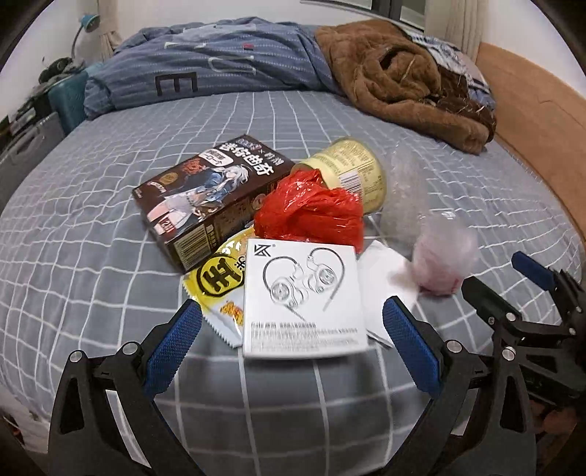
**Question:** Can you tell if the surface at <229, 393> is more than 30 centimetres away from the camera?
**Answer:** No

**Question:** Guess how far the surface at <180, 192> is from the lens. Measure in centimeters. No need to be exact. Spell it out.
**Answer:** Eighteen centimetres

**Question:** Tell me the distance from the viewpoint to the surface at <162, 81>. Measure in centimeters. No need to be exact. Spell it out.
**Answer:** Fifty-three centimetres

